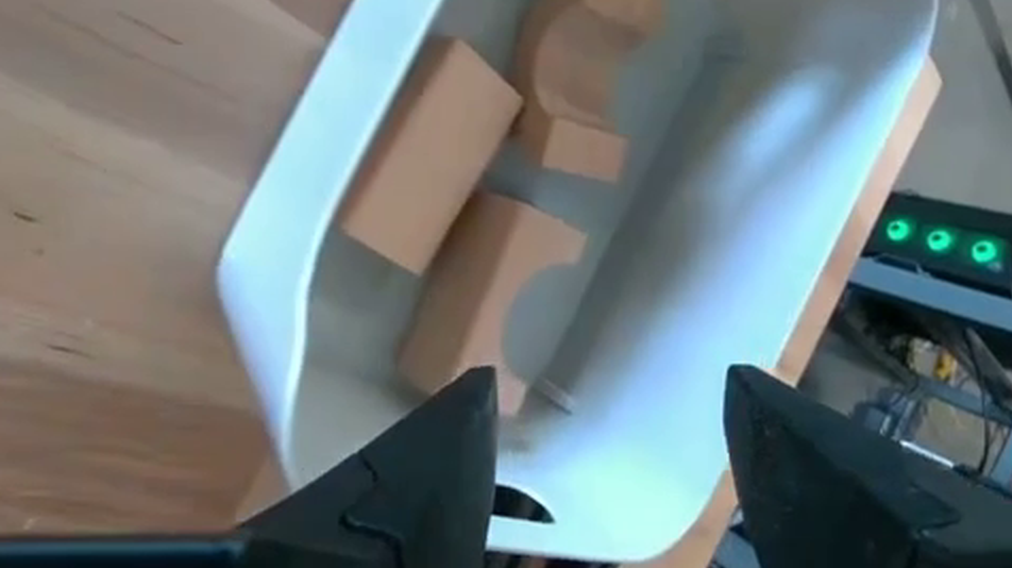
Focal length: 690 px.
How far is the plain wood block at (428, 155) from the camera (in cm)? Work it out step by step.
Actual size ≈ 6.1 cm
Edges: (376, 252), (481, 60)
Size in the image = √((481 − 376)² + (252 − 60)²) = 219 px
Depth = focal length × actual size / size in the image = 690 × 6.1 / 219 = 19.2 cm
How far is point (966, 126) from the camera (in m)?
2.48
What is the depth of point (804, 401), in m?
0.09
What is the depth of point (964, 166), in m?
2.56
